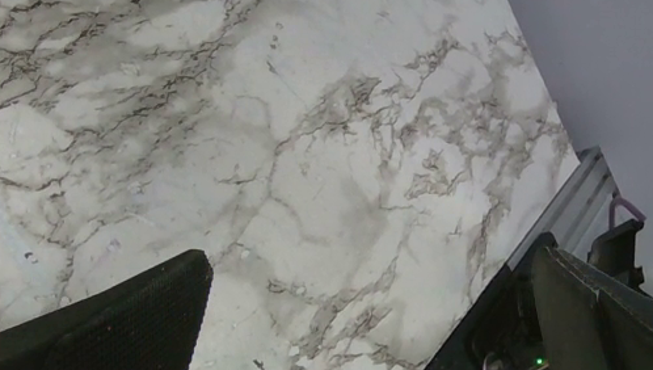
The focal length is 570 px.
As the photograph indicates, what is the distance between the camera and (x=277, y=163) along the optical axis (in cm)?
38.3

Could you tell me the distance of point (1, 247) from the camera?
0.894 feet

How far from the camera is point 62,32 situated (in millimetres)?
314

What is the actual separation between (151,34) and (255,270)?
15.2cm

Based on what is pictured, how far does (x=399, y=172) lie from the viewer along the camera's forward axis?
0.461m

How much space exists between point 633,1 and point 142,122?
568 millimetres

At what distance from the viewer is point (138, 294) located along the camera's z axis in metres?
0.112

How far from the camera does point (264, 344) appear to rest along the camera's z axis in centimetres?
34.4

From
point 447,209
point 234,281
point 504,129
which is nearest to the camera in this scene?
point 234,281

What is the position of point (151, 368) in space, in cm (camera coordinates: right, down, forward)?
(-3.4, 3.6, 11.7)

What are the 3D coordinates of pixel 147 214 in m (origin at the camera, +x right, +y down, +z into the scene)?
(-0.095, 0.016, 0.319)

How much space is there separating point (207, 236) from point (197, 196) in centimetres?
2.4

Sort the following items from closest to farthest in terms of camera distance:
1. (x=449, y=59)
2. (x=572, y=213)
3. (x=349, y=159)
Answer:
(x=349, y=159), (x=449, y=59), (x=572, y=213)

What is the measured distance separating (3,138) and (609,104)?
657mm

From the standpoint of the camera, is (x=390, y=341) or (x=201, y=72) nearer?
(x=201, y=72)

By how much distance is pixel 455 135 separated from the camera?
52.6cm

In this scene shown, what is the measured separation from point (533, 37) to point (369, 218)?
42.1 cm

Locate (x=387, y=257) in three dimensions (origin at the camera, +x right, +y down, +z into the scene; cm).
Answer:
(4.7, 5.5, 42.9)

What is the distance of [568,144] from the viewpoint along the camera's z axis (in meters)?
0.687

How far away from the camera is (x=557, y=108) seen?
72.8 centimetres

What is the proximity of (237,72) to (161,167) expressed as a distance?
0.088m

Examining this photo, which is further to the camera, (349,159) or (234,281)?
(349,159)
